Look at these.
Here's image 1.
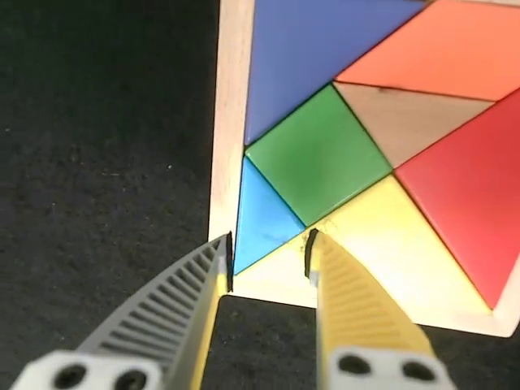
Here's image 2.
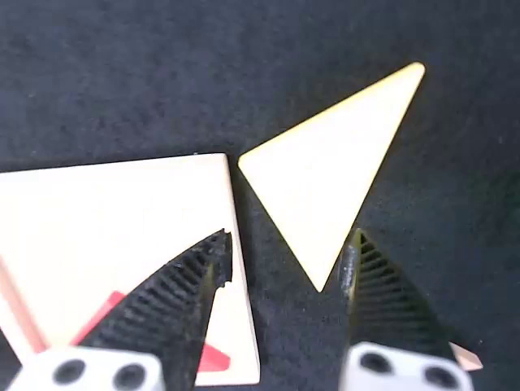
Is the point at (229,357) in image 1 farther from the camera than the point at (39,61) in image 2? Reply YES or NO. YES
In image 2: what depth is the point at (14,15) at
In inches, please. 5
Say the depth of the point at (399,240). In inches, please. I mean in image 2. 6
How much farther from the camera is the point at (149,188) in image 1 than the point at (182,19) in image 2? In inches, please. 1
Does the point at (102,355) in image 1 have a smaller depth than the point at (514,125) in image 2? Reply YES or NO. YES
